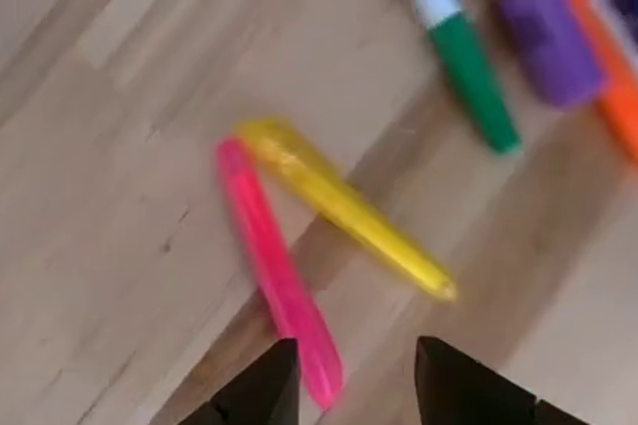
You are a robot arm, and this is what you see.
If the picture were rotated 90 degrees clockwise, would the orange marker seen at (634, 111) appear above or below the green marker seen at (470, 76)?
Answer:
Below
Would the orange marker seen at (634, 111) have to move leftward in the picture to reach its centre?
Answer:
Yes
Which horizontal direction in the camera image points from the yellow marker seen at (343, 210) toward the purple marker seen at (549, 55): left or right?
Answer:
Right
From the camera's spot, on which side of the green marker seen at (470, 76) should I tell someone to look for the pink marker seen at (275, 272), left or right?
Answer:
Left
Pulling a string tight with the purple marker seen at (549, 55) as the anchor and the yellow marker seen at (343, 210) as the far end, which way does it stretch in the image, right or left?
Answer:
Left
